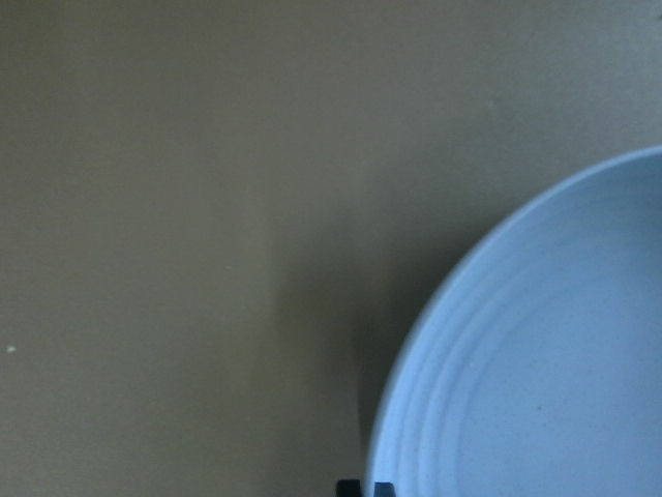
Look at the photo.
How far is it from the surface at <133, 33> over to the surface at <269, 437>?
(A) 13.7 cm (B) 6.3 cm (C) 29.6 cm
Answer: A
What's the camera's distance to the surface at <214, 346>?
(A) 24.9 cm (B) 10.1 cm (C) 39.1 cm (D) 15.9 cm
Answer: D
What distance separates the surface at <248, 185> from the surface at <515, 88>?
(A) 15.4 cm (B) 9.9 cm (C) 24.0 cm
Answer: B
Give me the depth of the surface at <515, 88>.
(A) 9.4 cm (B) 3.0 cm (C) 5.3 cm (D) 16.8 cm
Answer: D
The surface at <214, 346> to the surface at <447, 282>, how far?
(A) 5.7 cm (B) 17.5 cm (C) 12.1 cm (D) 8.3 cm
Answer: D
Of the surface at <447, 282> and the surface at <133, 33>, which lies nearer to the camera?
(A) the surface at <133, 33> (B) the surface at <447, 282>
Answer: A
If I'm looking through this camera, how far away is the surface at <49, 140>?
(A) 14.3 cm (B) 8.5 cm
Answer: A
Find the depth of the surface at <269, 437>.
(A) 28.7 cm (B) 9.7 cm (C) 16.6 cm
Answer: C
